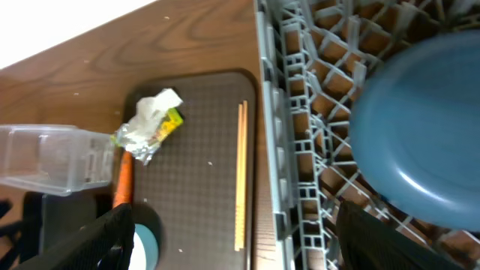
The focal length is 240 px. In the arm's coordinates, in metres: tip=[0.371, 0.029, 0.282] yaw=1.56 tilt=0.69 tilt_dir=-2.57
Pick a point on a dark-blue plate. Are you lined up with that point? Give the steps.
Dark-blue plate: at (427, 128)
Going straight down, the gripper lands at: (319, 183)
Offset right in the picture ≈ 0.107 m
Offset up in the picture ≈ 0.057 m
Picture right, in the arm's axes = (cos(yaw), sin(yaw)) = (cos(1.56), sin(1.56)) = (0.011, 1.000)
Picture up, in the arm's axes = (-sin(yaw), cos(yaw)) = (-1.000, 0.011)
Move = offset right × picture right + offset up × picture up = 0.107 × (0.011, 1.000) + 0.057 × (-1.000, 0.011) = (-0.056, 0.108) m
New position = tip + move = (0.371, 0.029) + (-0.056, 0.108) = (0.315, 0.137) m
Length of the move = √((-0.056)² + 0.108²) = 0.122 m
Lined up (within 0.02 m)? 0.122 ≥ 0.02, so no
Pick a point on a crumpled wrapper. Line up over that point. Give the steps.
Crumpled wrapper: at (150, 123)
Going straight down, the gripper lands at: (319, 183)
Offset right in the picture ≈ -0.307 m
Offset up in the picture ≈ 0.104 m
Picture right, in the arm's axes = (cos(yaw), sin(yaw)) = (cos(1.56), sin(1.56)) = (0.011, 1.000)
Picture up, in the arm's axes = (-sin(yaw), cos(yaw)) = (-1.000, 0.011)
Move = offset right × picture right + offset up × picture up = -0.307 × (0.011, 1.000) + 0.104 × (-1.000, 0.011) = (-0.107, -0.306) m
New position = tip + move = (0.371, 0.029) + (-0.107, -0.306) = (0.264, -0.277) m
Length of the move = √((-0.107)² + (-0.306)²) = 0.324 m
Lined up to begin with (within 0.02 m)? 0.324 ≥ 0.02, so no
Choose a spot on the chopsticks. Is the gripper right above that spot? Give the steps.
Chopsticks: at (240, 176)
Going straight down, the gripper lands at: (319, 183)
Offset right in the picture ≈ -0.126 m
Offset up in the picture ≈ 0.007 m
Picture right, in the arm's axes = (cos(yaw), sin(yaw)) = (cos(1.56), sin(1.56)) = (0.011, 1.000)
Picture up, in the arm's axes = (-sin(yaw), cos(yaw)) = (-1.000, 0.011)
Move = offset right × picture right + offset up × picture up = -0.126 × (0.011, 1.000) + 0.007 × (-1.000, 0.011) = (-0.008, -0.126) m
New position = tip + move = (0.371, 0.029) + (-0.008, -0.126) = (0.363, -0.097) m
Length of the move = √((-0.008)² + (-0.126)²) = 0.126 m
Lined up (within 0.02 m)? 0.126 ≥ 0.02, so no
